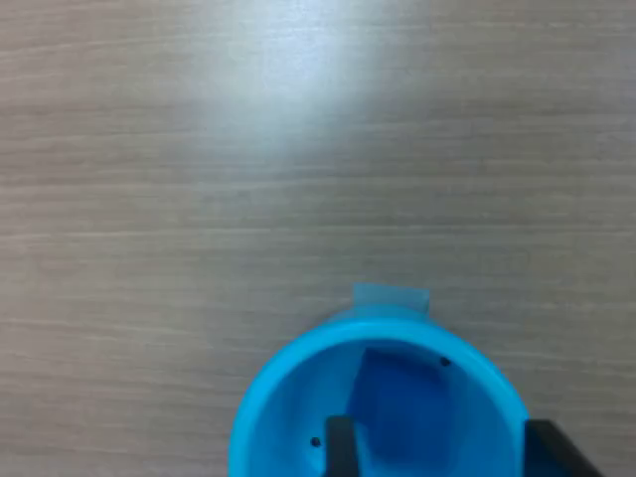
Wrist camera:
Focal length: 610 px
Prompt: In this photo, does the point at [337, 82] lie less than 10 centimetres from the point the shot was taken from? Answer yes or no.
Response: No

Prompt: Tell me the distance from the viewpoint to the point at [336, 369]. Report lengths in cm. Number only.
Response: 26.5

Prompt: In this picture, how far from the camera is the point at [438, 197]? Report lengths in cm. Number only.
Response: 26.1

